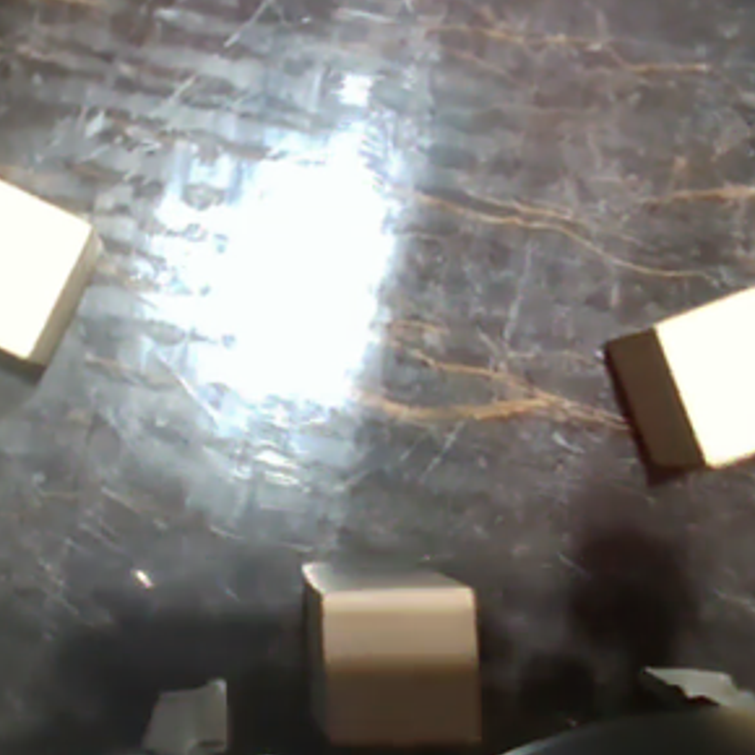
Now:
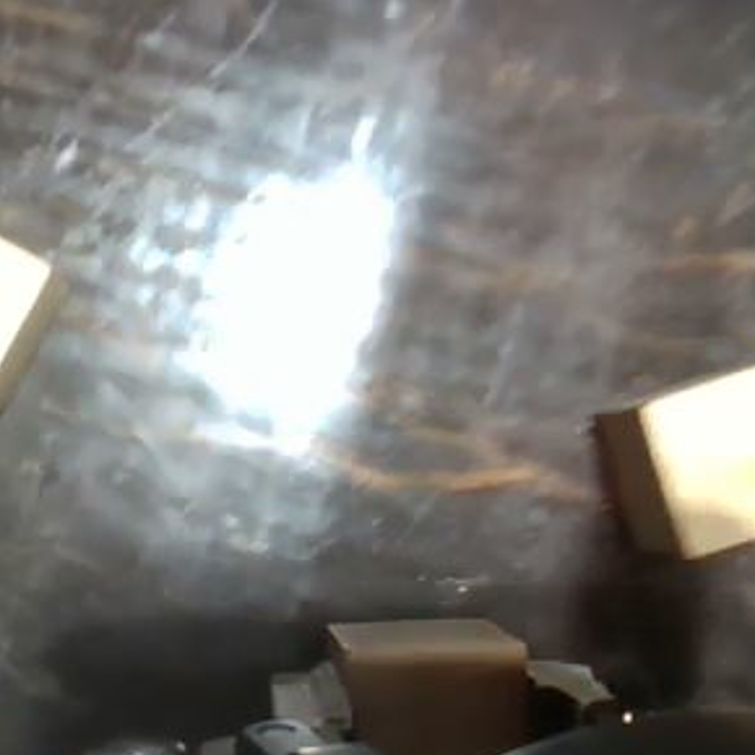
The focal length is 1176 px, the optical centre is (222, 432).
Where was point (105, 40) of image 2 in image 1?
[125, 15]
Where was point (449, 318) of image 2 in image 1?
[463, 259]
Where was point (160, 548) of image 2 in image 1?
[204, 487]
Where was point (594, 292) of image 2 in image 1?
[598, 229]
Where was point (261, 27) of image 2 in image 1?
out of view
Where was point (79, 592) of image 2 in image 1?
[128, 532]
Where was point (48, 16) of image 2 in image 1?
out of view
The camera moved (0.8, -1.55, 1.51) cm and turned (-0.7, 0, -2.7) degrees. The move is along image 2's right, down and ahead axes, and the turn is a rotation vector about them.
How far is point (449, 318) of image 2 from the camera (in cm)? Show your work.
In image 1: (463, 259)
Lens distortion: small
Corrected for the turn = (463, 259) rotated by (0.7, 0, 2.7) degrees = (472, 256)
Disparity in y = 256 − 318 = -62 px
Pixels from centre = 256 − 432 = -176 px
Depth = (focal length × move down − pixels from centre × move ahead) ÷ disparity = (1176 × (-1.55) − (-176) × 1.51) ÷ (-62) = (-1822.8 − (-265.76)) ÷ (-62) = -1557.04 ÷ (-62) = 25.1 cm
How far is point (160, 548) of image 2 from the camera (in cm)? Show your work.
In image 1: (204, 487)
Lens distortion: small
Corrected for the turn = (204, 487) rotated by (0.7, 0, 2.7) degrees = (202, 472)
Disparity in y = 472 − 548 = -76 px
Pixels from centre = 472 − 432 = 40 px
Depth = (focal length × move down − pixels from centre × move ahead) ÷ disparity = (1176 × (-1.55) − 40 × 1.51) ÷ (-76) = (-1822.8 − 60.4) ÷ (-76) = -1883.2 ÷ (-76) = 24.8 cm
